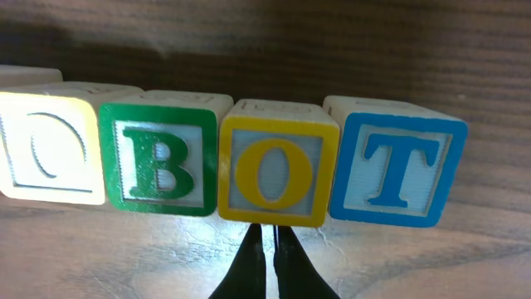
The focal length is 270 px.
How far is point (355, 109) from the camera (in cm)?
6.8
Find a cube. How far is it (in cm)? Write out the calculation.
Position in the image: (402, 139)
Endpoints: (338, 157), (455, 169)
Size in the image = √((455 - 338)² + (169 - 157)²) = 118 px
True size ≈ 3.0 cm
Distance from the camera = focal length × true size / size in the image = 270 × 3.0 / 118 = 6.9 cm
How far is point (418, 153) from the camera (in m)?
0.066
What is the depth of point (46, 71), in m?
0.089
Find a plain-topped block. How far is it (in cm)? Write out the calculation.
Position in the image: (159, 124)
Endpoints: (102, 147), (217, 155)
Size in the image = √((217 - 102)² + (155 - 147)²) = 115 px
True size ≈ 2.9 cm
Distance from the camera = focal length × true size / size in the image = 270 × 2.9 / 115 = 6.8 cm
